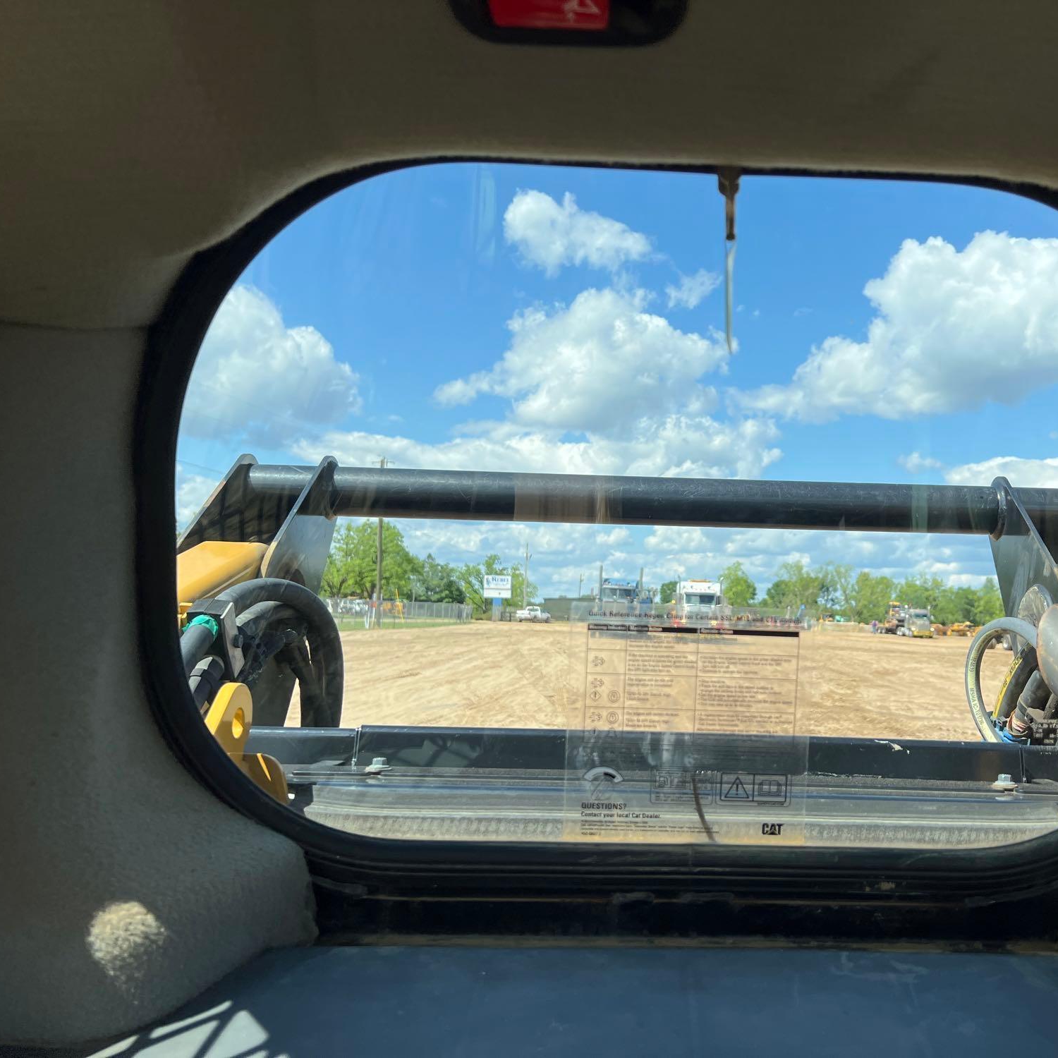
Comparing the black crossbar tube and the hydraulic hose @ 268,612, the smaller distance from the camera belongs to the black crossbar tube.
The black crossbar tube @ 660,498 lies at a distance from the hydraulic hose @ 268,612 of about 0.69 m.
